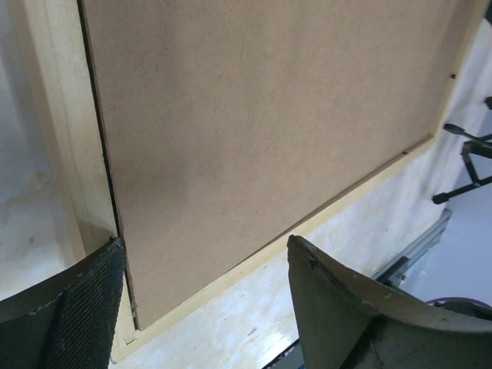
Would you say the brown board at pixel (263, 95) is less than 40 mm from the gripper's fingertips? Format: JSON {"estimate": false}
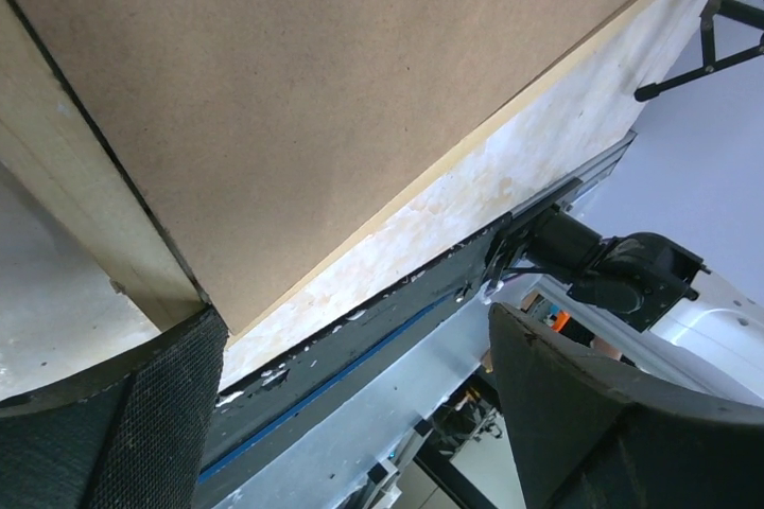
Would you say the brown backing board at pixel (277, 108) is less than 44 mm from the gripper's fingertips? Format: JSON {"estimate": false}
